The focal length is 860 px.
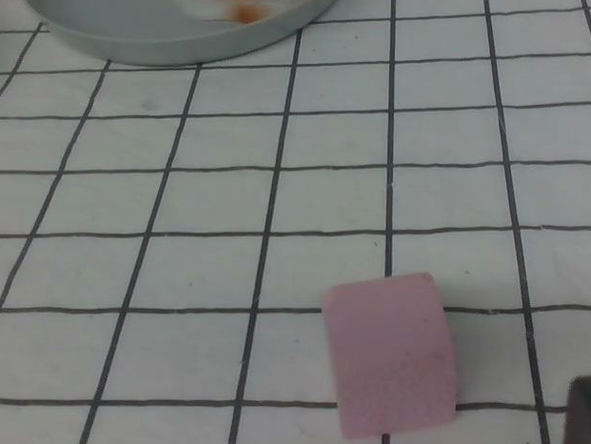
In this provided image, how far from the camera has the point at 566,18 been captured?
17.02 inches

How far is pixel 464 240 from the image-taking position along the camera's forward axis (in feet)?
1.068

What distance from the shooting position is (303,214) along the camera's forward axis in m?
0.345

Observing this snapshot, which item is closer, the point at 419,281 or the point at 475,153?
the point at 419,281

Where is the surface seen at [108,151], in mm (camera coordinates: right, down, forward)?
(-84, -32, 390)

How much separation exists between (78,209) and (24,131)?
6.9 centimetres

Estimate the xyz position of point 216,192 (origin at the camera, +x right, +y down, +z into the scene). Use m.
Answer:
(-0.033, -0.012, 0.361)

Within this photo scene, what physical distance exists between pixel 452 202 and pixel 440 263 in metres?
0.034

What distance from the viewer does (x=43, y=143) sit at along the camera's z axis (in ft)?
1.307

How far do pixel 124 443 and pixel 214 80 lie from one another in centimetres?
20.4

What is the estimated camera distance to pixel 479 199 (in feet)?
1.119

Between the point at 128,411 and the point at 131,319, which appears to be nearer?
the point at 128,411

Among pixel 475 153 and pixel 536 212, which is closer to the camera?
pixel 536 212

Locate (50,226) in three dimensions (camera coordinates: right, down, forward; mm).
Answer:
(-100, 2, 355)

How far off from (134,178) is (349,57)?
4.97 inches

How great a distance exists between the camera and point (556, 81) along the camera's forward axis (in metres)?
0.394

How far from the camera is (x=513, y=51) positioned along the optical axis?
41.5cm

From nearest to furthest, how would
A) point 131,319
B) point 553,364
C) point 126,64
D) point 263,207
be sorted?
point 553,364 → point 131,319 → point 263,207 → point 126,64

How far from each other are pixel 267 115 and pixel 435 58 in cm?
8.8

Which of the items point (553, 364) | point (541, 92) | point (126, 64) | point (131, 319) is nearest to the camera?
point (553, 364)

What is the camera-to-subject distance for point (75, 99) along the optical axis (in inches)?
16.65

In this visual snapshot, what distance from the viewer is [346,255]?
1.069ft

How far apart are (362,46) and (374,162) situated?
93 millimetres
